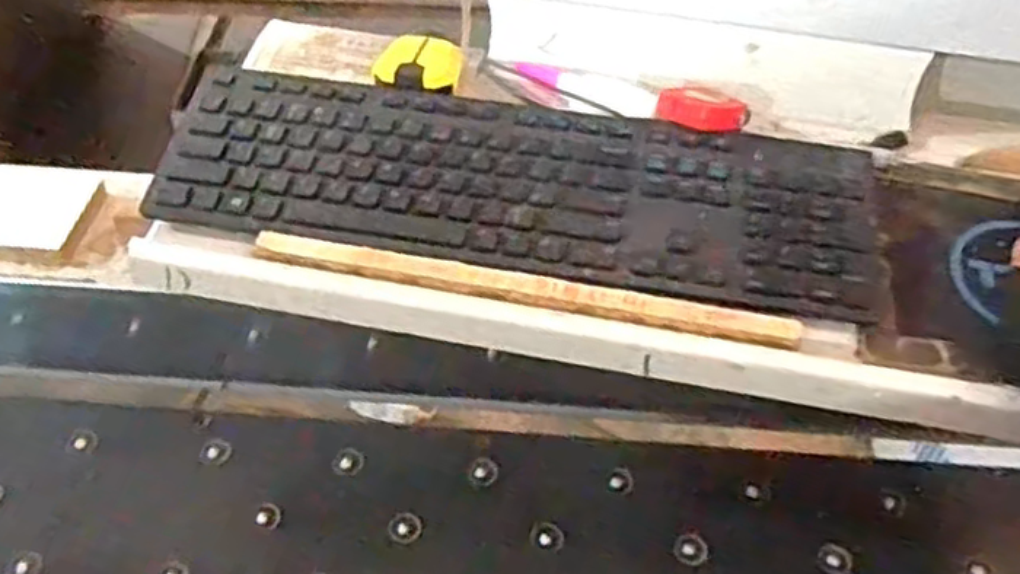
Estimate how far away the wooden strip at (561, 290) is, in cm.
51.8
